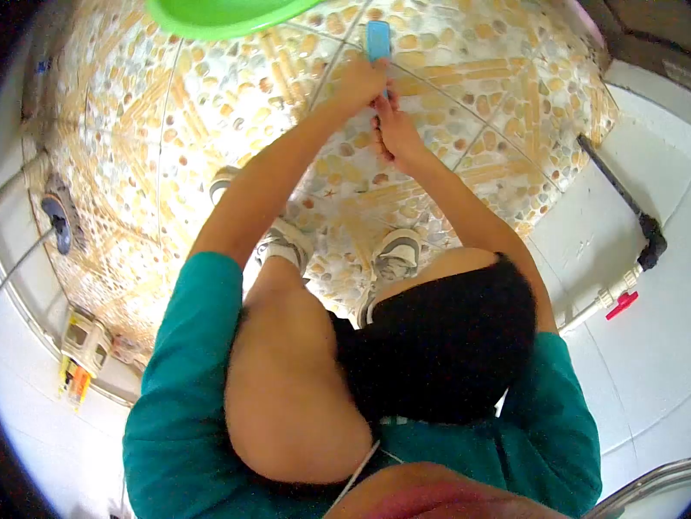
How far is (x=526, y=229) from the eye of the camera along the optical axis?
546 mm

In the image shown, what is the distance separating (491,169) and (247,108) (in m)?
0.493

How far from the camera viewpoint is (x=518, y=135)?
1.327 feet

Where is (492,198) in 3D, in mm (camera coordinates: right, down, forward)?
(324, -135, 512)

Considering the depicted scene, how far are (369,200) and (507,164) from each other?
0.307m

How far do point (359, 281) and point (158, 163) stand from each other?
22.64 inches

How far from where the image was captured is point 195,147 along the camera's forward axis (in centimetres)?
43.7

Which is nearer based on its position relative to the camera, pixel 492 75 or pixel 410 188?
pixel 492 75

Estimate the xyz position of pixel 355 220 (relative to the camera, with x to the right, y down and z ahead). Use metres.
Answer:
(0.022, -0.084, 0.571)

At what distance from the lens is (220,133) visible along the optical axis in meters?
0.425

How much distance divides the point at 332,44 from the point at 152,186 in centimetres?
48.8

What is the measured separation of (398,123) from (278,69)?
0.228 m

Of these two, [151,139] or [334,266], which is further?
[334,266]

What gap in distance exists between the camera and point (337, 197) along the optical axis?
1.742ft

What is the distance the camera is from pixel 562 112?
1.129 ft

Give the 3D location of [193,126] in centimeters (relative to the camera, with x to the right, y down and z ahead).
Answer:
(-30.4, -25.3, 40.5)

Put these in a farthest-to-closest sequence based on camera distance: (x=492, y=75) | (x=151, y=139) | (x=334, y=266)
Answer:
(x=334, y=266) → (x=151, y=139) → (x=492, y=75)

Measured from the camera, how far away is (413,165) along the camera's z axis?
1.130 feet

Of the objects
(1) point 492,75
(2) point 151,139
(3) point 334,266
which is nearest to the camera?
(1) point 492,75

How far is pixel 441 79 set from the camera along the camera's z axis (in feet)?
1.164

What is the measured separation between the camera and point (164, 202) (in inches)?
20.22

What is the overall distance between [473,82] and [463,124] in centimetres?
8.7
